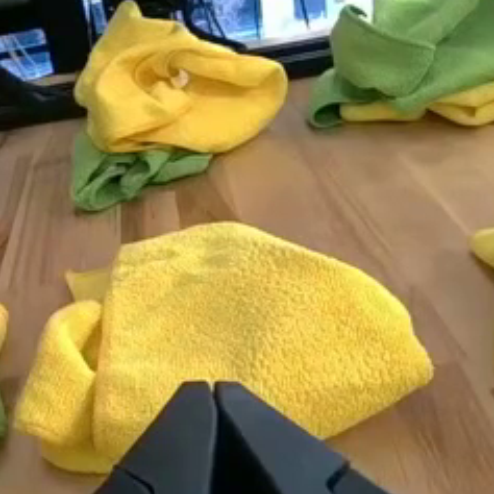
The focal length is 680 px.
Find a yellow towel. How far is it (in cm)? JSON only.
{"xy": [171, 92], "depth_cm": 55.3}
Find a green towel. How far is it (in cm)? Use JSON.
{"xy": [111, 176], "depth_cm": 54.7}
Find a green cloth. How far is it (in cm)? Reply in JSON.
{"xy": [467, 30], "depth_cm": 56.4}
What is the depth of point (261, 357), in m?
0.288
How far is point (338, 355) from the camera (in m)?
0.293
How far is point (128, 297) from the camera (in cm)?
34.5
